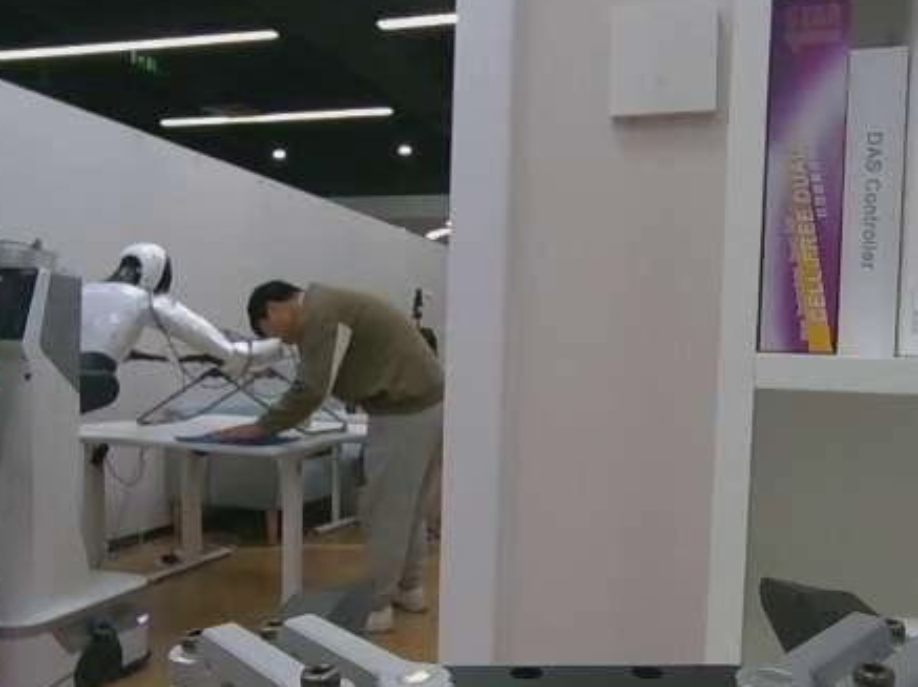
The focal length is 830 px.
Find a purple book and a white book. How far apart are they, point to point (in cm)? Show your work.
Purple book: pixel (809, 34), depth ≈ 46.0 cm
White book: pixel (874, 118), depth ≈ 45.2 cm
Offset across the image ≈ 6.0 cm
Depth offset = 46.0 - 45.2 = 0.8 cm
Distance = sqrt(offset across the image^2 + depth offset^2) = sqrt(6.0^2 + 0.8^2) = 6.1 cm
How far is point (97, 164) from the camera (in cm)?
389.0
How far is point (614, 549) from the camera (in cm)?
69.8
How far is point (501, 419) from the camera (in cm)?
70.9
